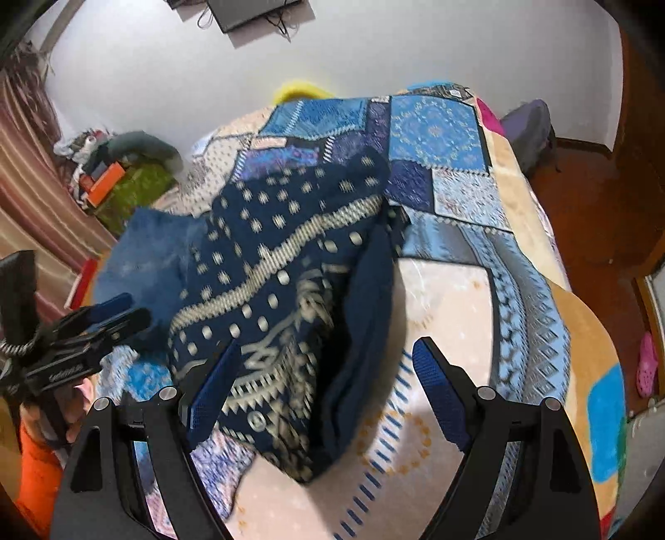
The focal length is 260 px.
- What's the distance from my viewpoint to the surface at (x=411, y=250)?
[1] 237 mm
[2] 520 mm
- 1
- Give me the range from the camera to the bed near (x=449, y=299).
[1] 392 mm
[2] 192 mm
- 2
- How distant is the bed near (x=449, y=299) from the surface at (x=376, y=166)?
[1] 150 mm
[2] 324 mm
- 1
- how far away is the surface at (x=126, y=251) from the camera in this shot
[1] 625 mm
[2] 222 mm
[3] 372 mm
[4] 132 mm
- 3
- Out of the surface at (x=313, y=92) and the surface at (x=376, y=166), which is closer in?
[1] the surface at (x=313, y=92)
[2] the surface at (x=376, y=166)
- 2
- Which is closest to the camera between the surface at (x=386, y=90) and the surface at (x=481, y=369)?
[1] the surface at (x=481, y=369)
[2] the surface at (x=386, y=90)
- 1
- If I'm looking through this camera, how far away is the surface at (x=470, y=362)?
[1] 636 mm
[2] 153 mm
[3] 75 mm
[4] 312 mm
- 2
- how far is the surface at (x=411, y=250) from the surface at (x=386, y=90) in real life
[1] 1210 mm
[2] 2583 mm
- 1
